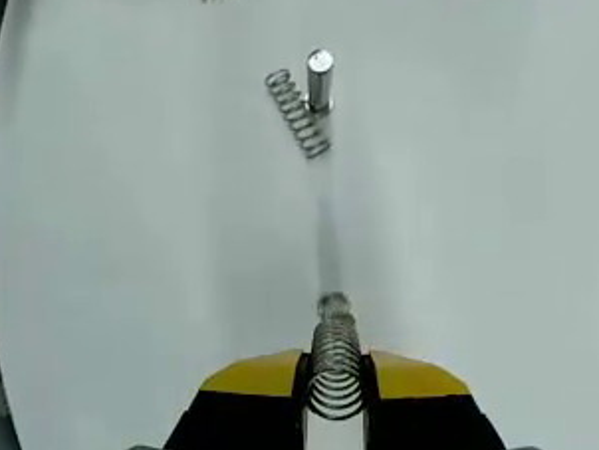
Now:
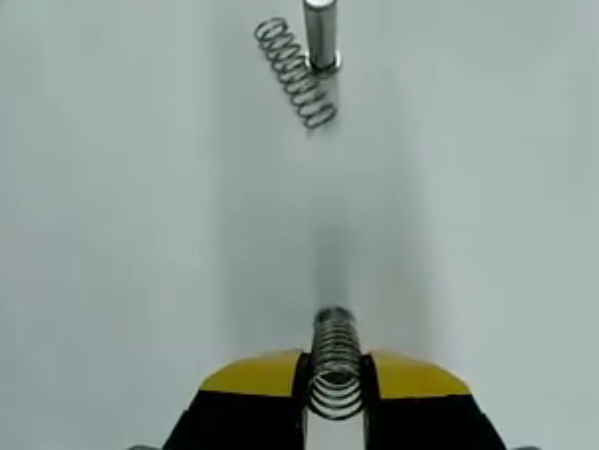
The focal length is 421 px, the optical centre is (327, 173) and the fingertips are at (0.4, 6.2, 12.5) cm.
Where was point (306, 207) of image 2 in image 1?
[303, 227]
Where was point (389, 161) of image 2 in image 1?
[373, 187]
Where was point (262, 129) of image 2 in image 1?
[264, 161]
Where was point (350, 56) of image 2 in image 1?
[339, 97]
